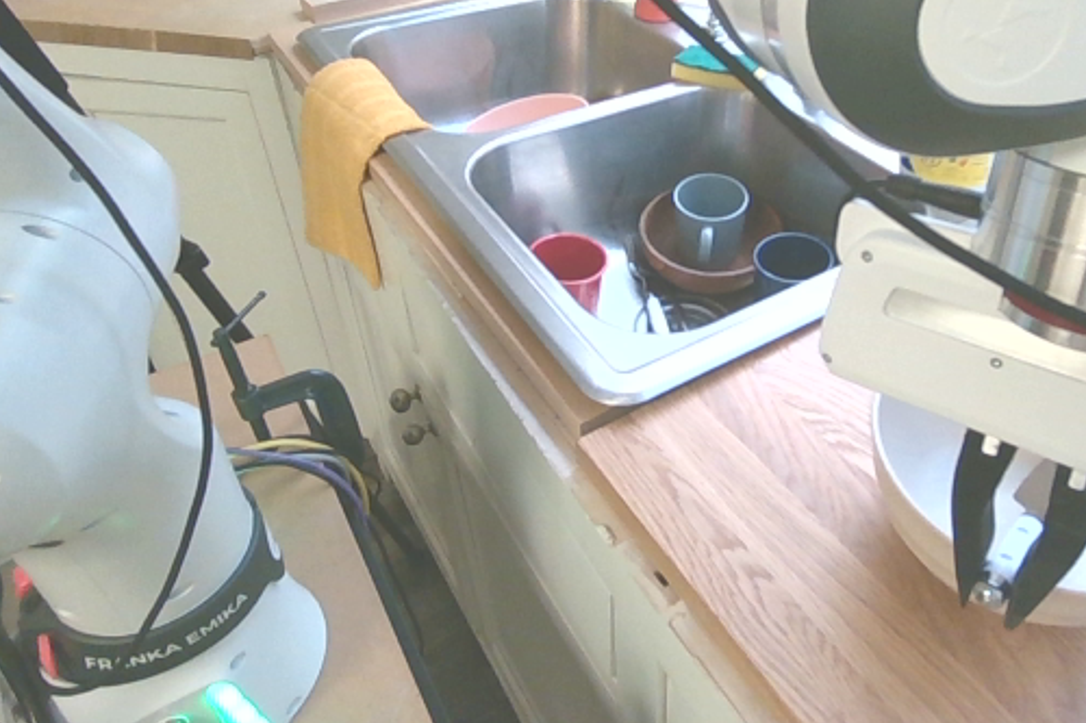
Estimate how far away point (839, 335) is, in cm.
38.3
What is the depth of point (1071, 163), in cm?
29.0
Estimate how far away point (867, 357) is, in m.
0.377
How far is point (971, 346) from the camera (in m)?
0.345
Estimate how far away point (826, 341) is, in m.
0.388
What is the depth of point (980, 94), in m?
0.234
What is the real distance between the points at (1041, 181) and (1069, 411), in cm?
9.8
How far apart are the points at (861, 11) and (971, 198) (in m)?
0.142
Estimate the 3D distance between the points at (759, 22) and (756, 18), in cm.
0.3
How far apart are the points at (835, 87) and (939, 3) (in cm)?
3.6
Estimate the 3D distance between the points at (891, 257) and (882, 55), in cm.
14.1
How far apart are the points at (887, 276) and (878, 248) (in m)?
0.013
